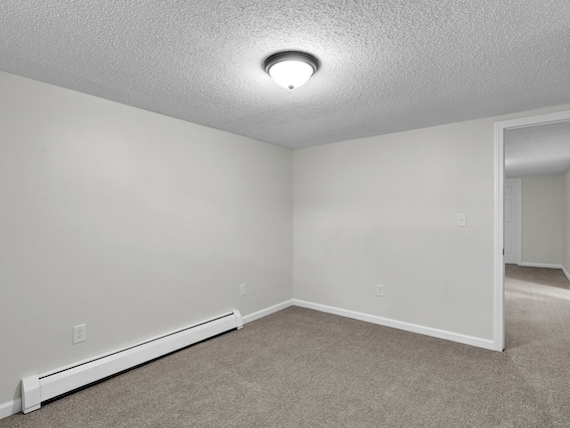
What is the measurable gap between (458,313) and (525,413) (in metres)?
1.24

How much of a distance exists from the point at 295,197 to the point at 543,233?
644cm

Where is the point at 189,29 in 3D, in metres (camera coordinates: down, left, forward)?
(-0.92, 0.47, 1.61)

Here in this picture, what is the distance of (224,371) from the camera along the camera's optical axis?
2.58m

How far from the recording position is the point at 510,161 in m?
5.53

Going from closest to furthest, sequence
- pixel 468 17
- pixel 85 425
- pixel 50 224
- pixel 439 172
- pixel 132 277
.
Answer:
pixel 468 17 < pixel 85 425 < pixel 50 224 < pixel 132 277 < pixel 439 172

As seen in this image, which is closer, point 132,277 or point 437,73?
point 437,73

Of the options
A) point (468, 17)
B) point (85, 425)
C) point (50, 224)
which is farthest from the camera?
point (50, 224)

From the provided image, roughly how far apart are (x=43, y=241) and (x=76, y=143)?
744 mm

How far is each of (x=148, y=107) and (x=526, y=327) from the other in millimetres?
4432

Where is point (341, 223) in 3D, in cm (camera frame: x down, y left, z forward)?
(11, -70, 403)

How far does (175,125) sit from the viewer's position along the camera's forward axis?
10.1 ft

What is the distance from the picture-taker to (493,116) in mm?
2968

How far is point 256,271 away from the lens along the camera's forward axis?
3942 millimetres

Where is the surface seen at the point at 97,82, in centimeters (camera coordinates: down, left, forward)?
(-91, 130, 225)

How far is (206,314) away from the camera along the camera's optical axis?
336 cm

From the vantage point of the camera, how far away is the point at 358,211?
389 centimetres

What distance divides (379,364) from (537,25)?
247 cm

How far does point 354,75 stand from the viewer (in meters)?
2.12

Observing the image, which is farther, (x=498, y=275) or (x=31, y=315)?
(x=498, y=275)

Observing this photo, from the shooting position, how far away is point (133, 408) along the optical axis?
6.89 feet

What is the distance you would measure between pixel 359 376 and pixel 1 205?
9.04 ft

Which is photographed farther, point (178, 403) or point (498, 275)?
point (498, 275)
